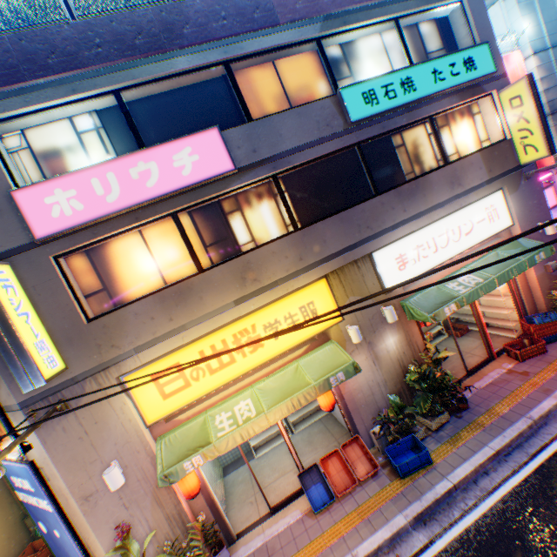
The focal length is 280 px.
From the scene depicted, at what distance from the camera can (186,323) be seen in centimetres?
671

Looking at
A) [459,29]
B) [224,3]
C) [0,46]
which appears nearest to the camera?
[0,46]

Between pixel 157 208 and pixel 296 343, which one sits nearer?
pixel 157 208

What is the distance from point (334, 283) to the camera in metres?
8.01

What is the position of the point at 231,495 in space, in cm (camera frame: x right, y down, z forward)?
(-148, 688, 883)

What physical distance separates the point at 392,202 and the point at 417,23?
6.26m

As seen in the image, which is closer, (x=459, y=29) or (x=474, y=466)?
(x=474, y=466)

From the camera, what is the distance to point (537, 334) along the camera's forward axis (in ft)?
30.7

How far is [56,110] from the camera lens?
6.12 m

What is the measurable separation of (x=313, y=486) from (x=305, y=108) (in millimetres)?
10173

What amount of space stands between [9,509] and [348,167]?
687 inches

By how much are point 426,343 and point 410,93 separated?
7.61 m

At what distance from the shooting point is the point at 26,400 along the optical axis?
19.3 ft

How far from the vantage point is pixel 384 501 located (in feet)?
21.9

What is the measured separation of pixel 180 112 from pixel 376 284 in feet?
23.6

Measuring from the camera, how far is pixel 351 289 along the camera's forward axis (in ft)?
26.7

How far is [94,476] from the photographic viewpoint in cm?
623

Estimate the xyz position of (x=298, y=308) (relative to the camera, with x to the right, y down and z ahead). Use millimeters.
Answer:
(532, 816, 7566)

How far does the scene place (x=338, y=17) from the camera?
7.70 meters

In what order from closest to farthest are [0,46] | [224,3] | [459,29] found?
1. [0,46]
2. [224,3]
3. [459,29]

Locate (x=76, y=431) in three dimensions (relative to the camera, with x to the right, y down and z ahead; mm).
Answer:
(-4453, 3361, 6129)

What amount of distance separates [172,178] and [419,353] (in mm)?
8563
